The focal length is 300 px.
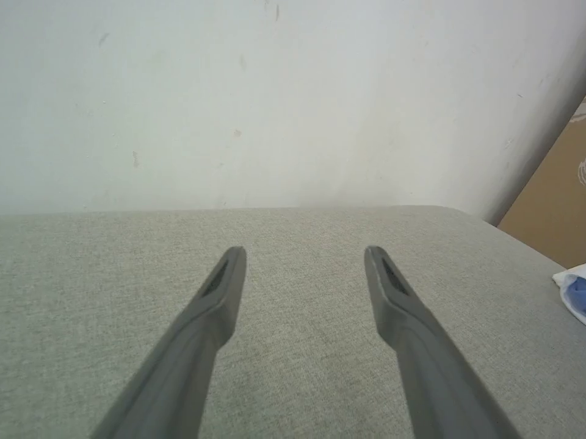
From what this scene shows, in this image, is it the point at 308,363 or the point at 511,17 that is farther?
the point at 511,17

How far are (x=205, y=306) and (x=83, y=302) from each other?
5.66 inches

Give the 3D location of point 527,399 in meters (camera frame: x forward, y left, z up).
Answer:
(0.171, -0.144, -0.111)

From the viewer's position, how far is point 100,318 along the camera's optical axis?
0.170m

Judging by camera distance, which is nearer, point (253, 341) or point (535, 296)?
point (253, 341)

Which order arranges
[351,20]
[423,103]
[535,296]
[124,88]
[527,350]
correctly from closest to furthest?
[527,350]
[535,296]
[124,88]
[351,20]
[423,103]

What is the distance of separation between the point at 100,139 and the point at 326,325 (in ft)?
1.100

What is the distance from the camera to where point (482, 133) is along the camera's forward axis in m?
0.709

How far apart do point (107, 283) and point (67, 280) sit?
0.074ft

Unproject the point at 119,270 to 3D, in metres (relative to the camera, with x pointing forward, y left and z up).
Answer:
(0.204, 0.113, -0.033)

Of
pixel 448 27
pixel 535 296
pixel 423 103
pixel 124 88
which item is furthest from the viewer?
pixel 423 103

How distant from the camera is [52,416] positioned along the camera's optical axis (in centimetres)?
12.5

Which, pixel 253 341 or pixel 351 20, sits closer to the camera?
pixel 253 341

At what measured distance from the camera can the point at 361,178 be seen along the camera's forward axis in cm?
59.8

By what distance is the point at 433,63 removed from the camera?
512 millimetres

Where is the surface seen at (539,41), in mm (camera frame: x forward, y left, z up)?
(608, -555, 405)

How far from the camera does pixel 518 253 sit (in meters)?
0.362

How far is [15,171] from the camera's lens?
33.8cm

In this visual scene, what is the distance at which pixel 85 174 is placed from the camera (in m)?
0.373

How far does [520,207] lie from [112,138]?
1029mm

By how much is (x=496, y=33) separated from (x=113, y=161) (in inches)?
27.57

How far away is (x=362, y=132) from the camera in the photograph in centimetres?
53.1

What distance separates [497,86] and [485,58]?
4.05 inches
